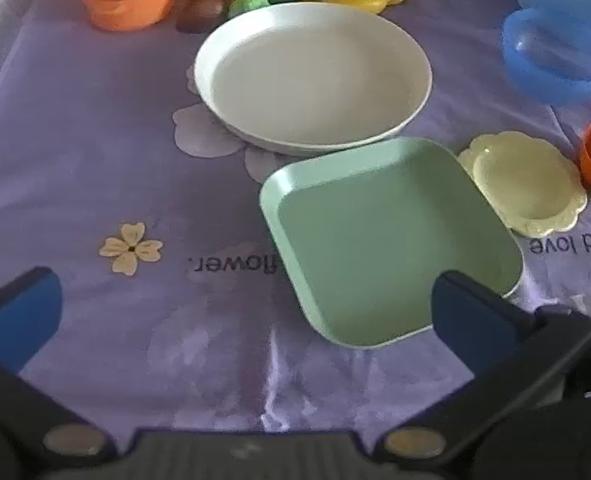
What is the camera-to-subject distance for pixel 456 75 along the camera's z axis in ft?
1.533

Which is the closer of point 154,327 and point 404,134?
point 154,327

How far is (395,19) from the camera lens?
506 millimetres

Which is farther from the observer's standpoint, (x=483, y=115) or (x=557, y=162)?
(x=483, y=115)

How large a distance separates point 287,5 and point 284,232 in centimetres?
24.4

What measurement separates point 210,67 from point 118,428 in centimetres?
29.9

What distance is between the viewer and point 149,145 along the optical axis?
1.363ft

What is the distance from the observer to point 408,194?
38.6cm

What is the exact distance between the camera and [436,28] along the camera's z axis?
1.657 feet

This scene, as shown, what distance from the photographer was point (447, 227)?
0.370 meters

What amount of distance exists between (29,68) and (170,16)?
145mm

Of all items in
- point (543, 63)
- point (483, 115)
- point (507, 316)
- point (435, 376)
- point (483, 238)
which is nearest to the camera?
point (507, 316)

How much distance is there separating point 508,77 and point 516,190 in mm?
134

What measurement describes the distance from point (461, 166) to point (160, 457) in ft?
1.162

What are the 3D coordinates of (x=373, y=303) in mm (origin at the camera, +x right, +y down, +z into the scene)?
(46, 38, 337)

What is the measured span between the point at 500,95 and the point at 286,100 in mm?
181

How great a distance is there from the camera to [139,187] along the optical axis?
0.392 metres

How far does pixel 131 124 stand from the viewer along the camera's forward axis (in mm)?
429

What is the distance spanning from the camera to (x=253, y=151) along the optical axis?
41.3cm

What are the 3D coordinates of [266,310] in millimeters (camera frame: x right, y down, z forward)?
(-16, 41, 336)

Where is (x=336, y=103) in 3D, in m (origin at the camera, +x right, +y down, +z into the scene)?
(0.033, -0.106, 0.443)

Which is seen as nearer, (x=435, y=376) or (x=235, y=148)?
(x=435, y=376)

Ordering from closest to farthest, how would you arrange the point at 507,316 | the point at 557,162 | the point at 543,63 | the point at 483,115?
1. the point at 507,316
2. the point at 557,162
3. the point at 483,115
4. the point at 543,63
